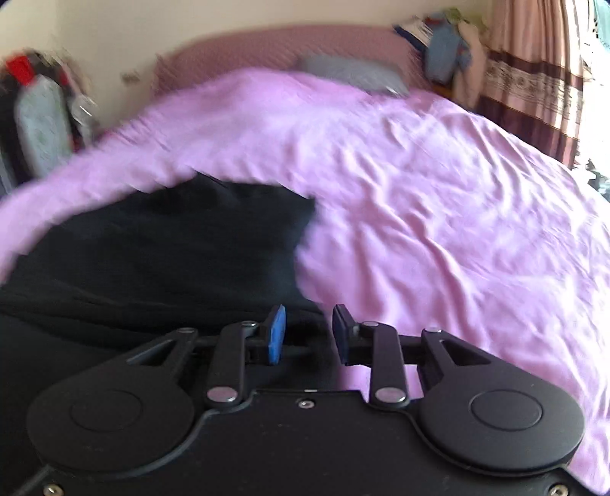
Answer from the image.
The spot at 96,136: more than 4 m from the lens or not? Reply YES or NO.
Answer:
NO
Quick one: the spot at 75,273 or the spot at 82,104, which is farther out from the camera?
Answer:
spot at 82,104
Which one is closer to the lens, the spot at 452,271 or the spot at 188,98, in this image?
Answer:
spot at 452,271
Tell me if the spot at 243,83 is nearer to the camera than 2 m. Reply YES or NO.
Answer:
YES
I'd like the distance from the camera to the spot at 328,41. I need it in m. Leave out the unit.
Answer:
1.53
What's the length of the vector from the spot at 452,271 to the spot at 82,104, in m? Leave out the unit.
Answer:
2.53
